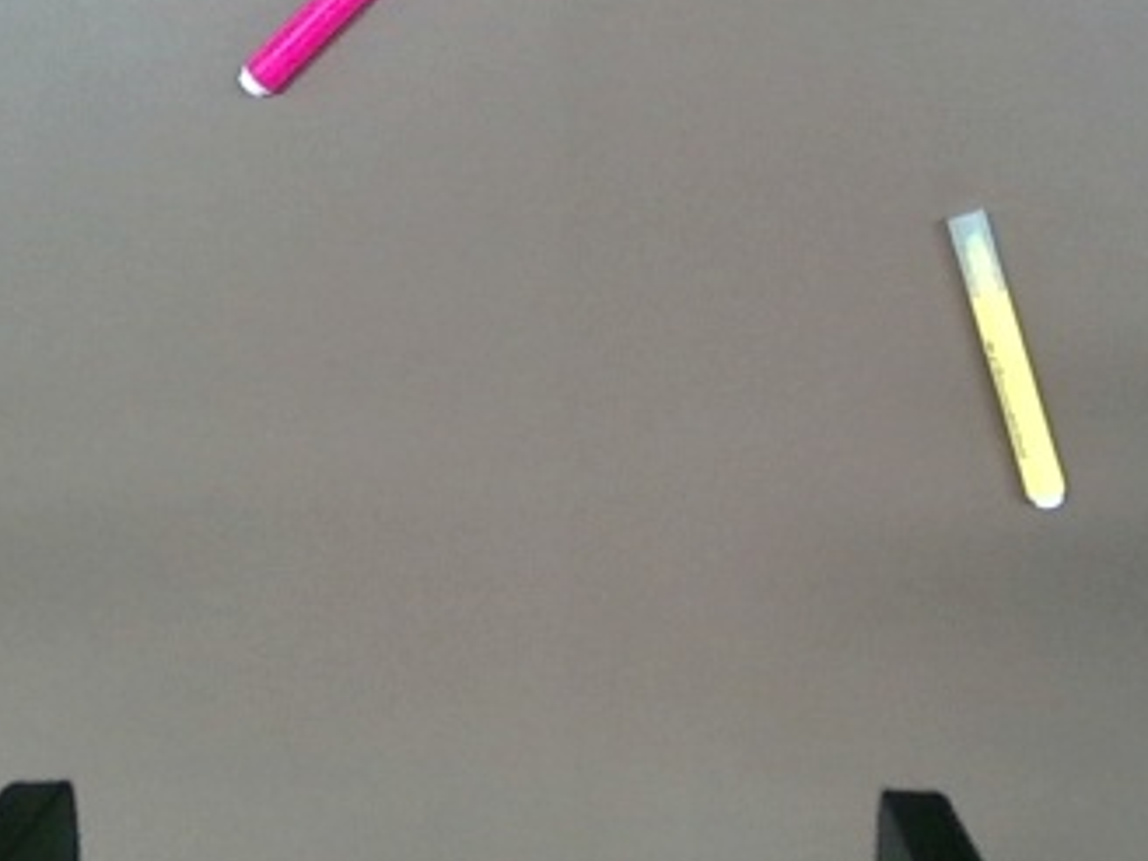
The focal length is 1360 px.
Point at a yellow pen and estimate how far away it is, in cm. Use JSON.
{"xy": [1009, 358], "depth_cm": 56.6}
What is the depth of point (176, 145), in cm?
58.0
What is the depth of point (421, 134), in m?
0.571
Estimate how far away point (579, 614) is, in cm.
60.7
